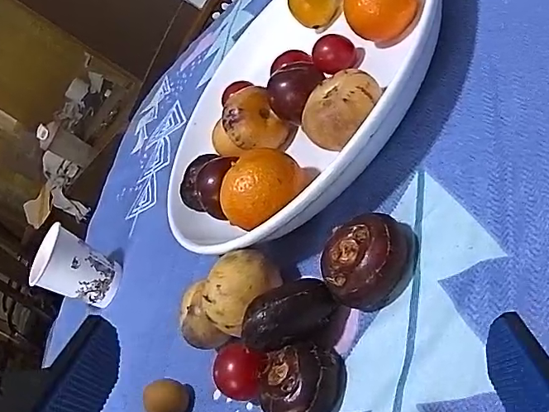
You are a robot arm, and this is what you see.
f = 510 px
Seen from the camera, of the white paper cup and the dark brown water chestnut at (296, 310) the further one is the white paper cup.
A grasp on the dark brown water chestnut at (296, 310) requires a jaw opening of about 26 millimetres.
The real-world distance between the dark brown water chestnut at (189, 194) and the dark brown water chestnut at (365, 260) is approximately 184 millimetres.
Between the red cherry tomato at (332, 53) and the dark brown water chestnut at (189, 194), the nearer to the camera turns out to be the red cherry tomato.
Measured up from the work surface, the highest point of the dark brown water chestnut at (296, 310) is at 37 millimetres.
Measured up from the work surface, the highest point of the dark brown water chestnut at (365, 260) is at 21 millimetres.
